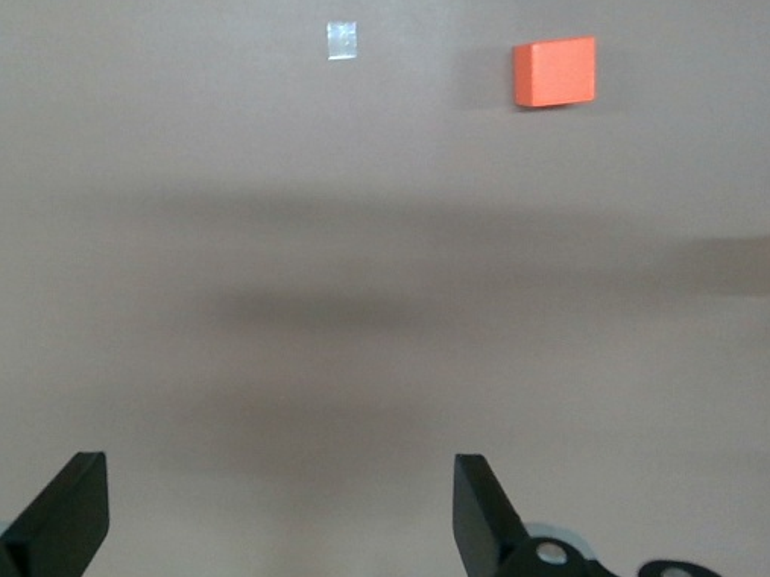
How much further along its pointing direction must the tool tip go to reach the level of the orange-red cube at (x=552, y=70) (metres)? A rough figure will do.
0.32
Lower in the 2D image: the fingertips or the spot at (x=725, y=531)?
the spot at (x=725, y=531)
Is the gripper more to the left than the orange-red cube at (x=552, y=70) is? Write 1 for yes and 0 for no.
1
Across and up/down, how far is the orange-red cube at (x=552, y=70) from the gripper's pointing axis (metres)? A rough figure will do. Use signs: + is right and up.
[0.19, 0.17]
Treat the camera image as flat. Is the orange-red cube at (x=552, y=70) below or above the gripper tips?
above
